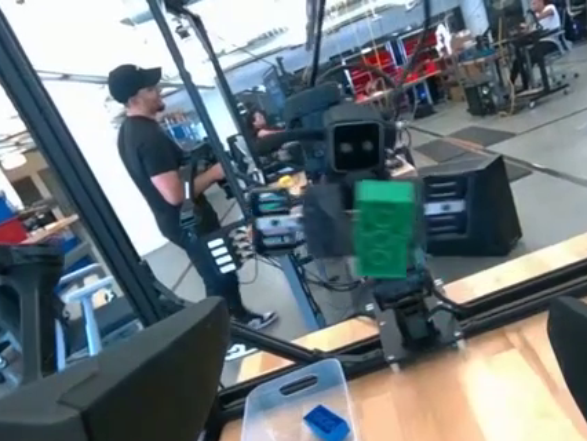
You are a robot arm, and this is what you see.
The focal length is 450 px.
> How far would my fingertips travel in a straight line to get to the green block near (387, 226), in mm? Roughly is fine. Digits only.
175
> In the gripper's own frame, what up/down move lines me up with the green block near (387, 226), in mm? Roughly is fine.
down 33
